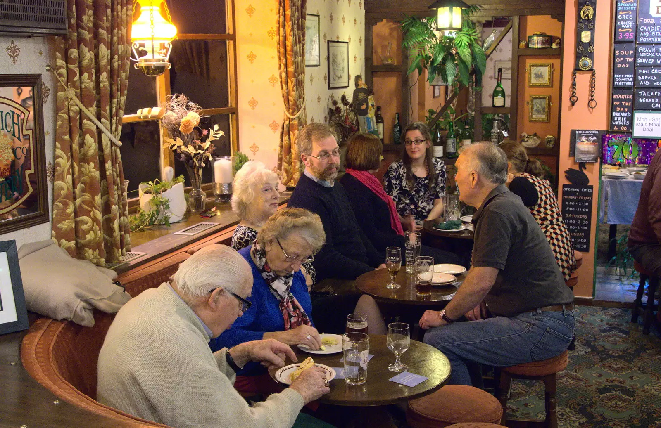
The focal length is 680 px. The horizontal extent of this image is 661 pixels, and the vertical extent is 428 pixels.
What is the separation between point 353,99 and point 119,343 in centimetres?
524

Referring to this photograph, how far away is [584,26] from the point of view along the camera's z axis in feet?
17.5

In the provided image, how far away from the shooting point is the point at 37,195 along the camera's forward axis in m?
2.76

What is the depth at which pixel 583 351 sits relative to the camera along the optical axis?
184 inches

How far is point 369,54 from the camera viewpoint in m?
7.40

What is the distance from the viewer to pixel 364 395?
226 centimetres

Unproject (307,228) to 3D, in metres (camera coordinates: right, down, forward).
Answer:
(-0.10, 0.06, 2.85)

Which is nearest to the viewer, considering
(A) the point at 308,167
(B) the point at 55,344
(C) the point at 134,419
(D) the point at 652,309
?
(C) the point at 134,419

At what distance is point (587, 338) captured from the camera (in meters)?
4.92

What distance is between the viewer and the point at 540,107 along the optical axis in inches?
302

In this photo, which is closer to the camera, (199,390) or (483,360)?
(199,390)

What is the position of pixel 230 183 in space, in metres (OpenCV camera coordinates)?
(-0.73, -0.22, 4.95)

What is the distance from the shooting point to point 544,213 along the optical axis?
165 inches

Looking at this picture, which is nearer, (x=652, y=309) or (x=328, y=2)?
(x=652, y=309)

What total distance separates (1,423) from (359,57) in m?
6.30

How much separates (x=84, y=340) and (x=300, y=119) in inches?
122

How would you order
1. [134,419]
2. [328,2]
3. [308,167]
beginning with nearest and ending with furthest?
[134,419]
[308,167]
[328,2]

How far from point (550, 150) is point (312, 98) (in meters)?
2.78

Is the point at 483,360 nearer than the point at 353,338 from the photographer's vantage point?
No

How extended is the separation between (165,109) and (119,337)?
276 cm

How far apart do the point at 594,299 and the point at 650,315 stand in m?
0.76

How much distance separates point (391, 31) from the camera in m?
7.52

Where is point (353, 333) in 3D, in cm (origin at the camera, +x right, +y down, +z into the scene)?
(8, 42, 237)
